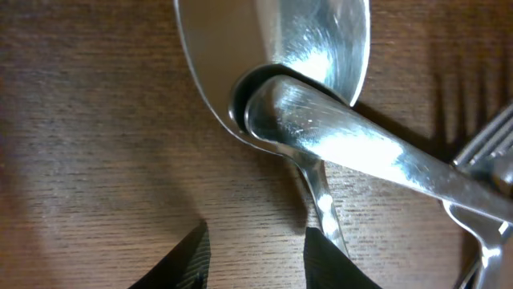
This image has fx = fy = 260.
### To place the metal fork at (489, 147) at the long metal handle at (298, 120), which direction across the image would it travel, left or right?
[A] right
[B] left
[B] left

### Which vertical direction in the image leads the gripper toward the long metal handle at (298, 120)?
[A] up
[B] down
[A] up

